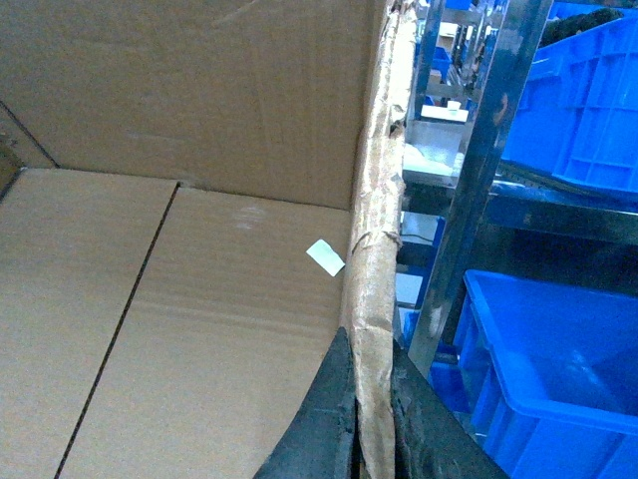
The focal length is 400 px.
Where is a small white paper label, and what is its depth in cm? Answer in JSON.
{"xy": [320, 251], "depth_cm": 30.6}
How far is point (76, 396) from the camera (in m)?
0.25
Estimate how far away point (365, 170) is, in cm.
10.5
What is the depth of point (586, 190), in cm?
44.0
